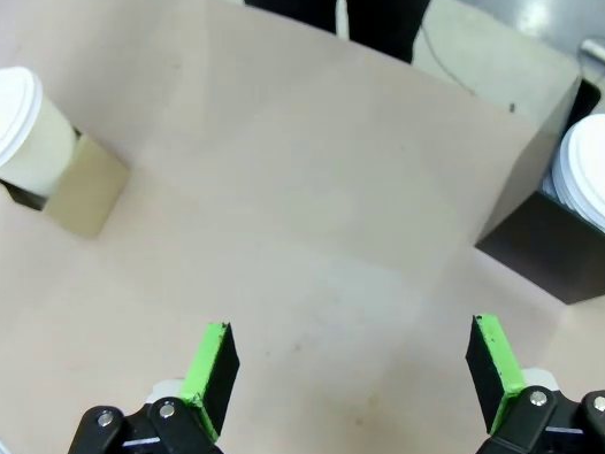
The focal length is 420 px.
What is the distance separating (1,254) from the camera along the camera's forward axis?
409 millimetres

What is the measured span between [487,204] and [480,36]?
56.47 inches

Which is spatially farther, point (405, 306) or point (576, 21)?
point (576, 21)

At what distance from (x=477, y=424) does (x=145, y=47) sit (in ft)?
1.80

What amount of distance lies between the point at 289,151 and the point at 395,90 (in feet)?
0.42

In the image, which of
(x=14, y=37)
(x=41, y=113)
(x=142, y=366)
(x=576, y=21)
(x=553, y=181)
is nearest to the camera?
(x=553, y=181)

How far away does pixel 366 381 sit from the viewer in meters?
0.34

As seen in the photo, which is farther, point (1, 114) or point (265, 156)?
point (265, 156)

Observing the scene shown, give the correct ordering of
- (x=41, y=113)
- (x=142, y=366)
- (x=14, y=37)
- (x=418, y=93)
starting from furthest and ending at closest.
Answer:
(x=14, y=37) > (x=418, y=93) > (x=142, y=366) > (x=41, y=113)

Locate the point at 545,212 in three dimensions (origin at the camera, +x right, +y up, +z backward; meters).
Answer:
(0.154, 0.009, -0.235)

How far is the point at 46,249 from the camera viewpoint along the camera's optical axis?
1.321ft

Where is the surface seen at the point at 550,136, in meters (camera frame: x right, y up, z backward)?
(0.184, 0.068, -0.269)

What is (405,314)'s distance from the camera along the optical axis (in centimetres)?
34.9

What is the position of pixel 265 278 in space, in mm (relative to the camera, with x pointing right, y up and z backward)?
(-34, -46, -371)

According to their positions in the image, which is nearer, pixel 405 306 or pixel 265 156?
pixel 405 306

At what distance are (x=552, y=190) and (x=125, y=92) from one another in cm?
44.9

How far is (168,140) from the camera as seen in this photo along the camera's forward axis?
42.2 centimetres

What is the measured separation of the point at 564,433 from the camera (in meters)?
0.08

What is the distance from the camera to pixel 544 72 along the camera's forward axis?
139.3cm

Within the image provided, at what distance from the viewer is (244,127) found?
416 millimetres

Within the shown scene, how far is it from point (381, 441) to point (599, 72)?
5.920 feet

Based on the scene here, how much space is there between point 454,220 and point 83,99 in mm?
448

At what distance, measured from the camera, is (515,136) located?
385 millimetres
